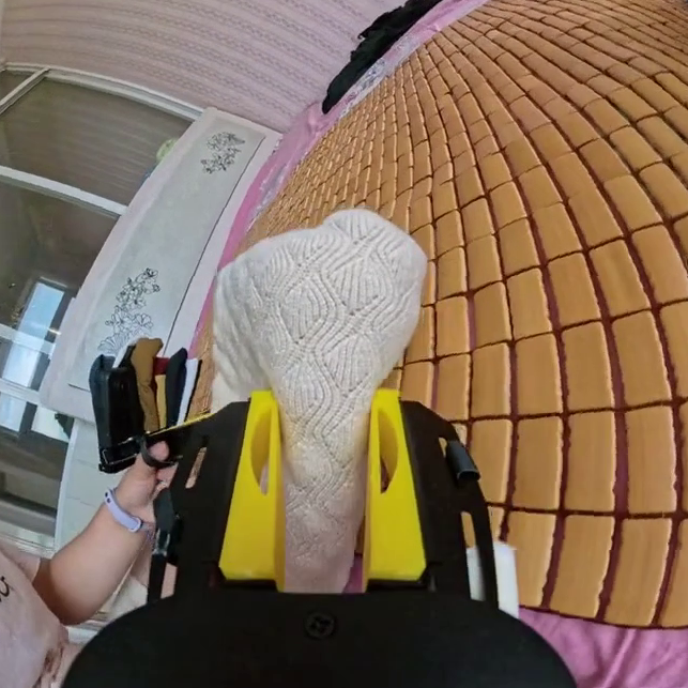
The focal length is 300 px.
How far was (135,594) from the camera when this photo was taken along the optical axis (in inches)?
9.36

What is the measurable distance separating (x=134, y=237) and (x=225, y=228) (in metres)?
0.408

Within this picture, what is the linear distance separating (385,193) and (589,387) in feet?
0.904

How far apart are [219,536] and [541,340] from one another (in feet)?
0.468

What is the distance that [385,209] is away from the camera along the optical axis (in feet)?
0.942

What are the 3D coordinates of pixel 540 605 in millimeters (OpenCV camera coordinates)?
(78, 93, 71)

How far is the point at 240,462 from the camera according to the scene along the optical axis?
7.7 cm

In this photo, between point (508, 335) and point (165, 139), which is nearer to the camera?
point (508, 335)

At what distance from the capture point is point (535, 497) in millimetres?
96

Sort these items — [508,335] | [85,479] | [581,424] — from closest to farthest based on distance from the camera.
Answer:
[581,424], [508,335], [85,479]

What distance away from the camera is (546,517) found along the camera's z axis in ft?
0.289

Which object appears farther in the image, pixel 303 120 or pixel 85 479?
pixel 303 120

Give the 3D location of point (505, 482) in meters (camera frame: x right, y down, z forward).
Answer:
(0.070, 0.056, 0.109)

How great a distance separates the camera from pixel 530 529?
0.090m

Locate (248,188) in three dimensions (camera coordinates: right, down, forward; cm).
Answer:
(-46.8, -80.6, 139.8)

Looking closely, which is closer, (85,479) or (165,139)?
(85,479)

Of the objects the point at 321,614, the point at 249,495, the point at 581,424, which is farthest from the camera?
the point at 581,424

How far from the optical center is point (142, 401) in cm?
63.6

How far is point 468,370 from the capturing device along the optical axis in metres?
0.147

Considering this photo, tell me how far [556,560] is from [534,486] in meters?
0.031

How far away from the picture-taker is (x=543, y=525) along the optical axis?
0.087 metres

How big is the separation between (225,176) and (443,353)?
160.8 cm

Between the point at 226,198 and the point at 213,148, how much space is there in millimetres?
381
